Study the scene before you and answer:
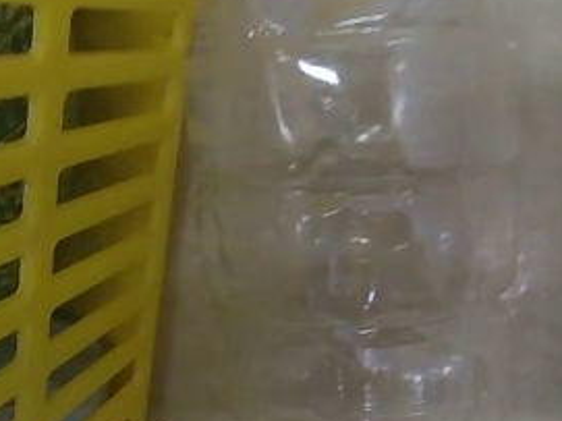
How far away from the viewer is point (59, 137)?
160 mm

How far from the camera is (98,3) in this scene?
0.528 feet

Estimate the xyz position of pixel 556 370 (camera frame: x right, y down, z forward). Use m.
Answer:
(0.068, 0.039, 0.189)

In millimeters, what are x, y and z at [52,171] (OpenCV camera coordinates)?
(-41, -7, 160)

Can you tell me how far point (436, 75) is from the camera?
17.8 centimetres

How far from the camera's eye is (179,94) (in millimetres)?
202

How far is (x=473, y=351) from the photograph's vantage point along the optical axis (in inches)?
7.67

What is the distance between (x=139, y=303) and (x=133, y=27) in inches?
2.68

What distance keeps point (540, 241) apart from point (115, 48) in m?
0.101

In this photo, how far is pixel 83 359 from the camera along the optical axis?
0.193 m

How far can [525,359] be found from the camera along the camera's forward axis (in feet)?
0.631

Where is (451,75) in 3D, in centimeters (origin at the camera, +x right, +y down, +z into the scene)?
(3.7, -3.0, 18.0)

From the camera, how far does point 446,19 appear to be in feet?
0.593

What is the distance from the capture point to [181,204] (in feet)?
0.729
